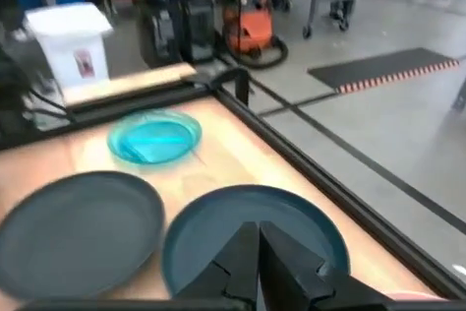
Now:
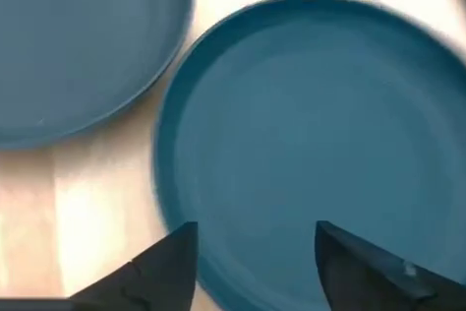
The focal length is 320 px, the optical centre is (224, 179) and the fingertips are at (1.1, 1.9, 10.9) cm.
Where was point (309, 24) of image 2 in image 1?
[232, 194]
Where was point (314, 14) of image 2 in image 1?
[234, 190]
